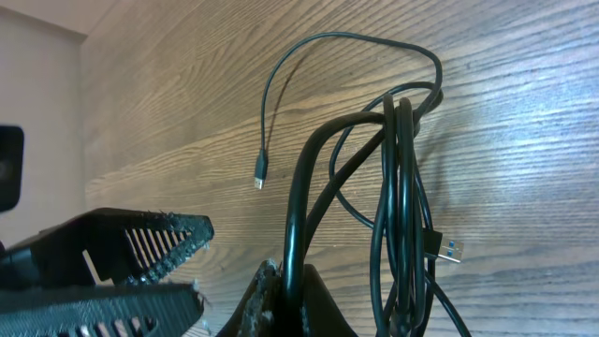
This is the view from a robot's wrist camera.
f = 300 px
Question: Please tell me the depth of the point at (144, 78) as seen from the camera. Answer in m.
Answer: The point at (144, 78) appears at a camera distance of 0.582 m.

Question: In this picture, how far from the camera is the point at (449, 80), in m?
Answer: The depth of the point at (449, 80) is 0.251 m.

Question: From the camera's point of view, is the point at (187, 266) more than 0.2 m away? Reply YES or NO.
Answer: YES

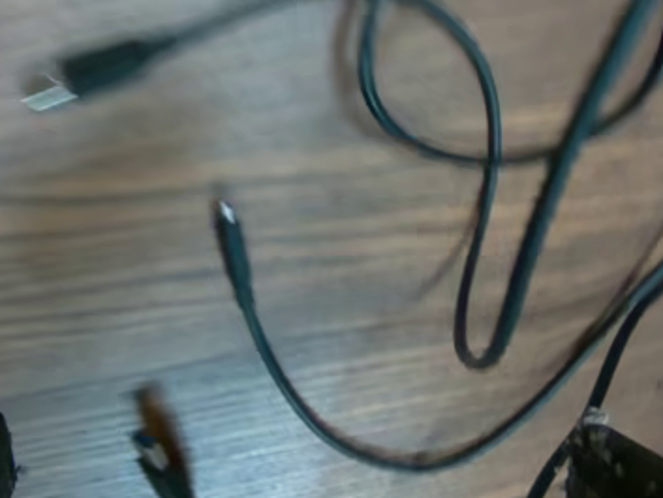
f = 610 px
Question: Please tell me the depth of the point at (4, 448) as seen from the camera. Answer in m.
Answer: The point at (4, 448) appears at a camera distance of 0.092 m.

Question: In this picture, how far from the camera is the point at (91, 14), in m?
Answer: The depth of the point at (91, 14) is 0.191 m.

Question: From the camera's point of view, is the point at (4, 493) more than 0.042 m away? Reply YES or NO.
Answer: YES

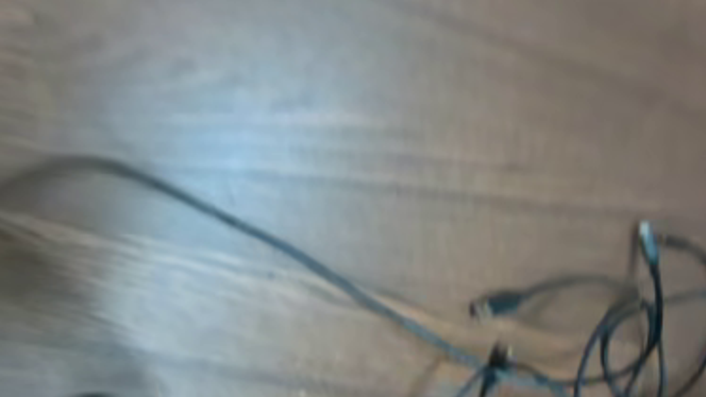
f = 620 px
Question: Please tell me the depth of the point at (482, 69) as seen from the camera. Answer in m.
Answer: The point at (482, 69) appears at a camera distance of 0.484 m.

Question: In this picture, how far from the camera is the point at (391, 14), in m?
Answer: The depth of the point at (391, 14) is 0.453 m.

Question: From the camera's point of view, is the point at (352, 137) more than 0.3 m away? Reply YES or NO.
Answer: YES

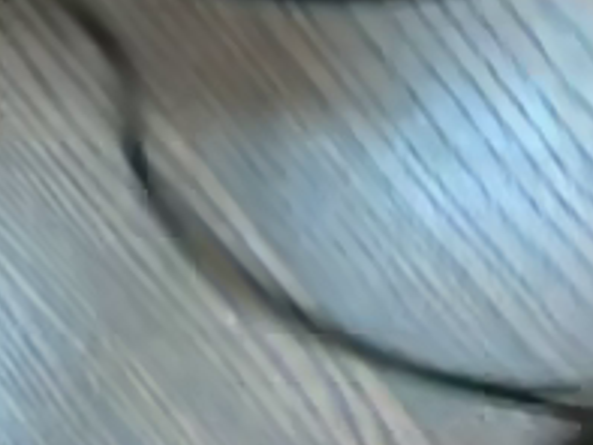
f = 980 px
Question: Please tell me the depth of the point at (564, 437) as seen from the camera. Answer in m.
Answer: The point at (564, 437) appears at a camera distance of 0.308 m.

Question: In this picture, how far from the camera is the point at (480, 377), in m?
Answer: The depth of the point at (480, 377) is 0.304 m.

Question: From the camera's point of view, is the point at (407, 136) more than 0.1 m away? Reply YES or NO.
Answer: YES

